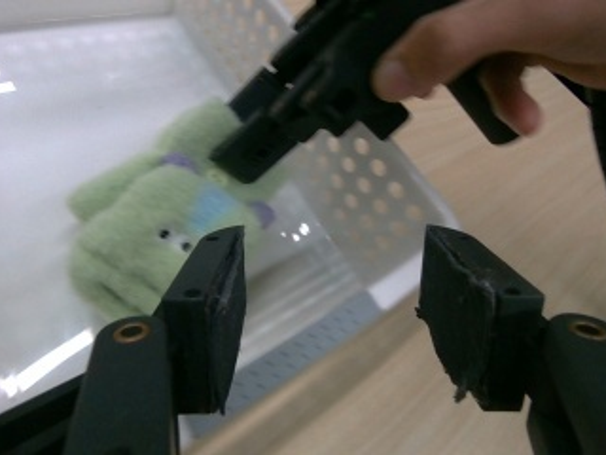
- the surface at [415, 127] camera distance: 14.2 inches
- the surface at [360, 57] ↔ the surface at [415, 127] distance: 9.1 inches
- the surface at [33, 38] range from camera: 10.5 inches
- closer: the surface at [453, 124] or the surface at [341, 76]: The surface at [341, 76]
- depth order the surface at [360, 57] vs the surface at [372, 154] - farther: The surface at [372, 154]
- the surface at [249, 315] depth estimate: 8.8 inches
